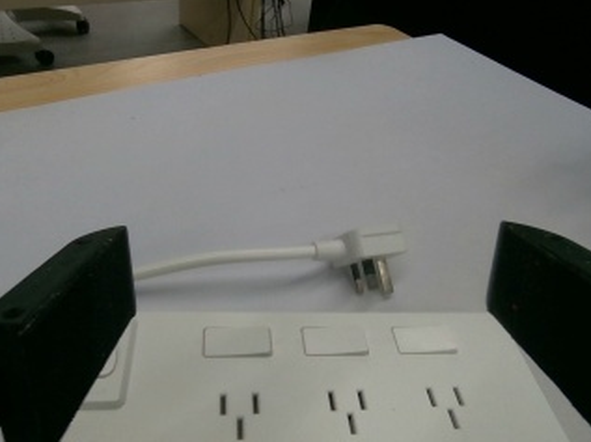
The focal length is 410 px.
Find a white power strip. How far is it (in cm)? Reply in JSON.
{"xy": [267, 377], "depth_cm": 16.7}
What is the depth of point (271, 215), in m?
0.272
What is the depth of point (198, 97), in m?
0.365
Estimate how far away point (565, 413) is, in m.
0.198
